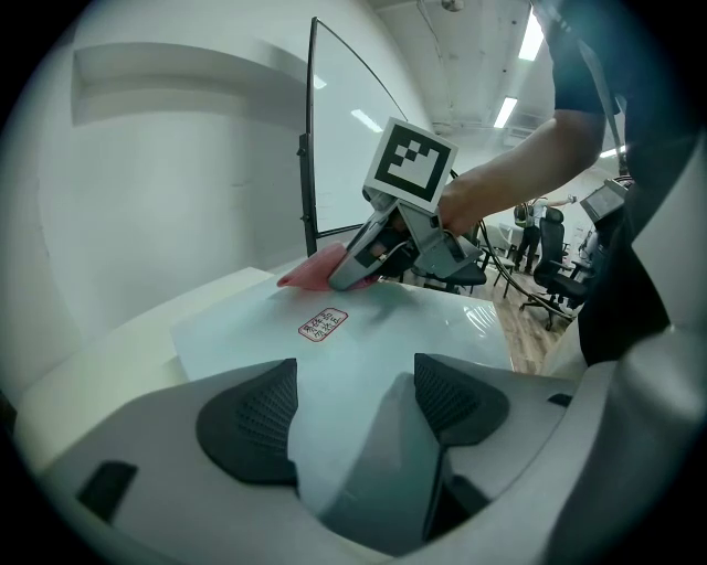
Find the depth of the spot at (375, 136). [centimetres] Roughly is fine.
Around 72cm.

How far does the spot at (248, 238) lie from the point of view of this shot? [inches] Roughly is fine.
I'd estimate 24in.

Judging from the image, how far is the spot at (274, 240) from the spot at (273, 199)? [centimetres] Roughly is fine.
Roughly 19cm.

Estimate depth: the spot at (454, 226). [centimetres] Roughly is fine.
Close to 16cm.

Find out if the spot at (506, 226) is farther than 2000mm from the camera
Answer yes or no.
yes

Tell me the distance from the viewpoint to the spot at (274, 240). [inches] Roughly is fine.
The spot at (274, 240) sits about 28in away.

